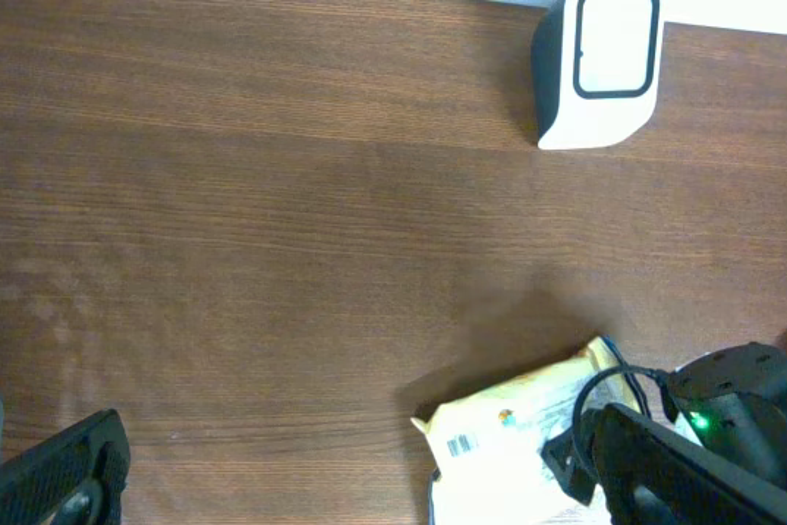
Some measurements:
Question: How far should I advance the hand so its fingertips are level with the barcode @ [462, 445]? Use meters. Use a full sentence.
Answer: The remaining forward travel before the fingers are even with the barcode @ [462, 445] is 0.218 meters.

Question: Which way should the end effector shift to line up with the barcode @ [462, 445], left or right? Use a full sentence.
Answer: In this image, the barcode @ [462, 445] sits on the gripper's right.

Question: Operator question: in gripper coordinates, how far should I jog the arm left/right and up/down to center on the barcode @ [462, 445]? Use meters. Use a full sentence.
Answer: Aligning the claw with the barcode @ [462, 445] in the gripper's own frame takes 0.080 meters to the right and 0.235 meters down.

